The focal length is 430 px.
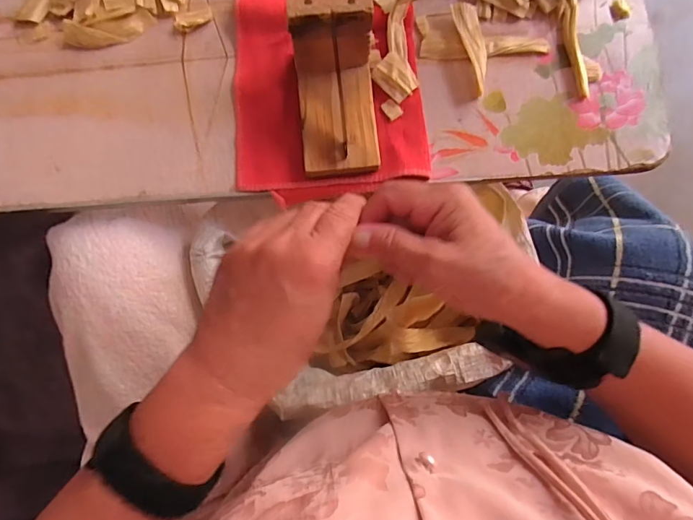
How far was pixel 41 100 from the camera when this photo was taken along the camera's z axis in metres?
0.368

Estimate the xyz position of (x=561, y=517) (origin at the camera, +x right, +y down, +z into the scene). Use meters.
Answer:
(0.099, 0.118, 0.201)

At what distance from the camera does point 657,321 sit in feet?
1.230

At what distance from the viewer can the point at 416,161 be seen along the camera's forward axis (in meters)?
0.353

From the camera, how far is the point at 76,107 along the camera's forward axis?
370 millimetres

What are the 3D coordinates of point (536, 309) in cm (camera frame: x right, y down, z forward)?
(10.8, 2.8, 24.5)

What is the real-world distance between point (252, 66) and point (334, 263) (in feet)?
0.730

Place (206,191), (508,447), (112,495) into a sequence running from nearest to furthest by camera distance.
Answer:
(112,495)
(508,447)
(206,191)

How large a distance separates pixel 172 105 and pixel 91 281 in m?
0.162

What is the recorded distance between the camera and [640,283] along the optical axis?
0.380 metres

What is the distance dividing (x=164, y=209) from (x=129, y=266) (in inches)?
2.63

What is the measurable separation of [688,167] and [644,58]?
25.24 inches

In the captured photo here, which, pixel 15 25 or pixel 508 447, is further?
pixel 15 25

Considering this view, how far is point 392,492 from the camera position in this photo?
21.3 cm

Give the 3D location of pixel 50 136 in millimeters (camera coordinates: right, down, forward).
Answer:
(-245, -102, 364)

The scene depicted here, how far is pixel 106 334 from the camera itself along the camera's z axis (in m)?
0.361

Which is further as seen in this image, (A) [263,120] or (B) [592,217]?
(B) [592,217]

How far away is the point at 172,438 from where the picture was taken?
225 millimetres

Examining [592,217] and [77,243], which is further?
[592,217]

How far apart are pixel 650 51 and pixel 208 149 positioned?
39.5 centimetres

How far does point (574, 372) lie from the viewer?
26.1cm

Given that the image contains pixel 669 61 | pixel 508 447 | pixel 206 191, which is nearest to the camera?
pixel 508 447

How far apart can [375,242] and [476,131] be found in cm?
17.2
